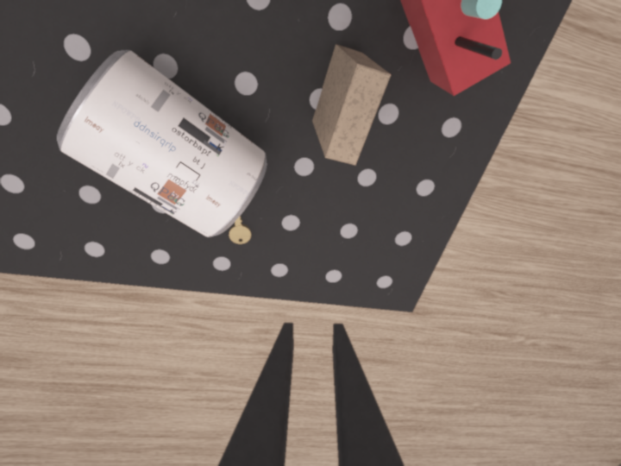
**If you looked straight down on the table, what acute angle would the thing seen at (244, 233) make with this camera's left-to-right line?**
~73°

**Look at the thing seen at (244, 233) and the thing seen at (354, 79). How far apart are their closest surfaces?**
~3.7 inches

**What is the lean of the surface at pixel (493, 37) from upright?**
~90°

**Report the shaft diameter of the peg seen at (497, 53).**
~0.2 inches

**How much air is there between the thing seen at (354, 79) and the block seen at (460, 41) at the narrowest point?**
~1.4 inches

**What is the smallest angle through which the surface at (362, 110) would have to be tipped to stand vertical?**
~90°

